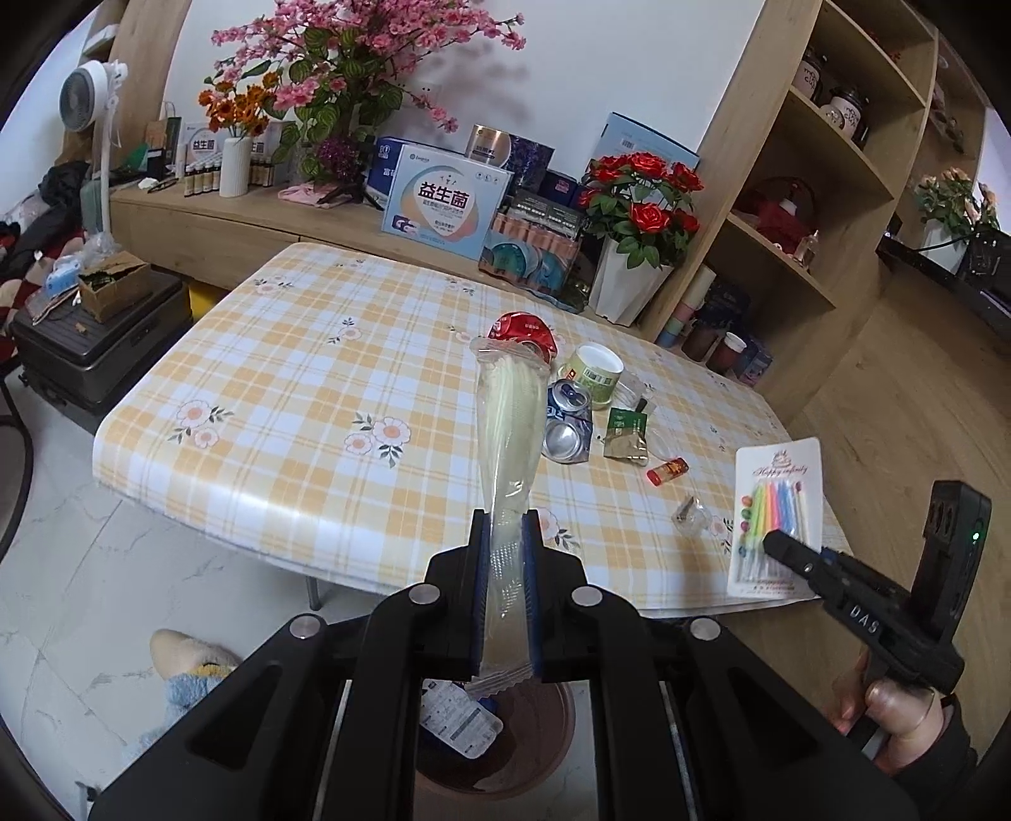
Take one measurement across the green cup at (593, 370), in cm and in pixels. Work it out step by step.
True size ~ 7.8 cm
Endpoints: (573, 351), (614, 391)
Size in the image = sqrt((614 - 573)**2 + (391 - 351)**2) = 57 px
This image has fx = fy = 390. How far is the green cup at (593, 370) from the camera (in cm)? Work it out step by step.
Depth = focal length * true size / size in the image = 390 * 7.8 / 57 = 53.4 cm
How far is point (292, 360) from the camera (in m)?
0.403
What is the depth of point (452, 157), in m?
0.742
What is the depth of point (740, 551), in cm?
22.3
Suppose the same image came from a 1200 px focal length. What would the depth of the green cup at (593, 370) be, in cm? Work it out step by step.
Depth = focal length * true size / size in the image = 1200 * 7.8 / 57 = 164.2 cm
